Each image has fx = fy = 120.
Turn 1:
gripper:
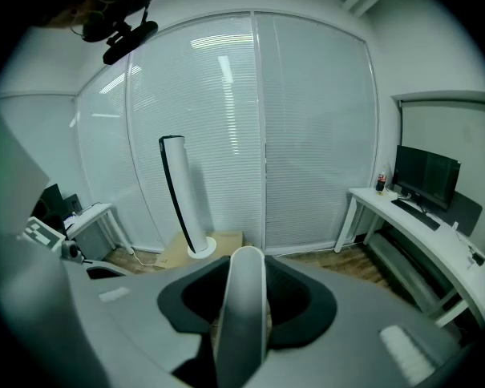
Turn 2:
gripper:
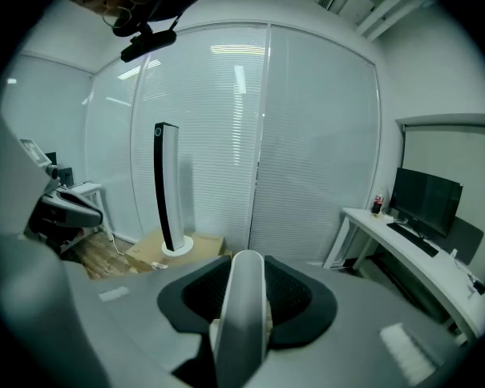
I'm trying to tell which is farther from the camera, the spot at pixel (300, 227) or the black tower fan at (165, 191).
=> The spot at pixel (300, 227)
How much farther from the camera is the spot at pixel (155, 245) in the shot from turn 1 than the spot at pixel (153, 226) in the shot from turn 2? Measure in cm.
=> 21.8 cm
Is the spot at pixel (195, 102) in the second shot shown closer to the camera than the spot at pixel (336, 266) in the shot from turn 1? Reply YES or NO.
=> YES
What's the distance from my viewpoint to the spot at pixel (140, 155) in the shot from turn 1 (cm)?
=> 89.1 cm
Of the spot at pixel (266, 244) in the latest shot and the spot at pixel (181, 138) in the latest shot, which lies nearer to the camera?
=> The spot at pixel (181, 138) in the latest shot
